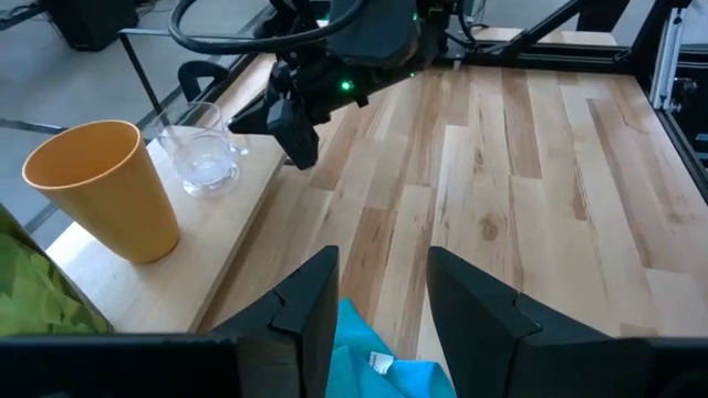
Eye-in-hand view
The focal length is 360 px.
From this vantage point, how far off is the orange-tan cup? ~28.8 cm
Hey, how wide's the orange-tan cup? ~8.1 cm
